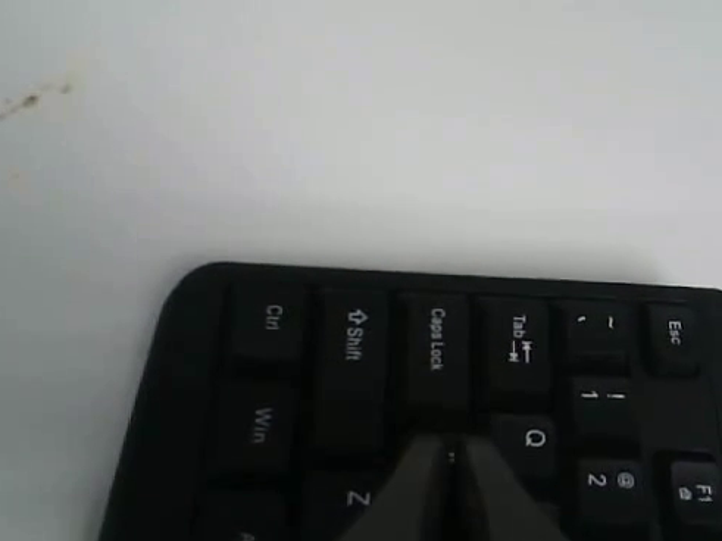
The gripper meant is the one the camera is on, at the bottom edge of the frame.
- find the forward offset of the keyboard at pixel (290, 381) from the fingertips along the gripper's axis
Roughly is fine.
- Something like 4 centimeters.
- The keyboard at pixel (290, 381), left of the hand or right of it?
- The keyboard at pixel (290, 381)? left.
